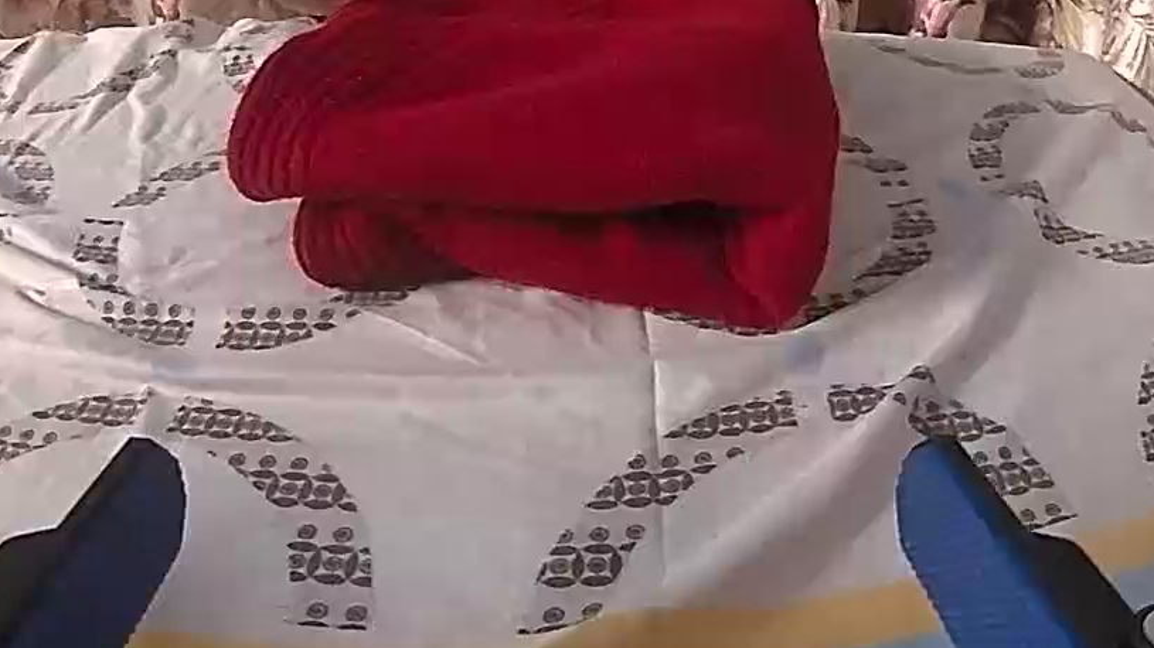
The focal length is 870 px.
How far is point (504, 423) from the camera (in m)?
0.257
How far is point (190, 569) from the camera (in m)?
0.205
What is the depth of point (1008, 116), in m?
0.437
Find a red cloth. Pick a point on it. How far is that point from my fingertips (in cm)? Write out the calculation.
Where the fingertips would meet: pixel (539, 442), depth ~ 12.9 cm
Red cloth: pixel (637, 136), depth ~ 28.2 cm
Ahead = object depth - fingertip depth = 28.2 - 12.9 = 15.3 cm
Right of the fingertips ~ 3.3 cm
Down from the fingertips ~ -5.8 cm
Distance = sqrt(ahead**2 + right**2 + down**2) = sqrt(15.3**2 + 3.3**2 + (-5.8)**2) = 16.7 cm
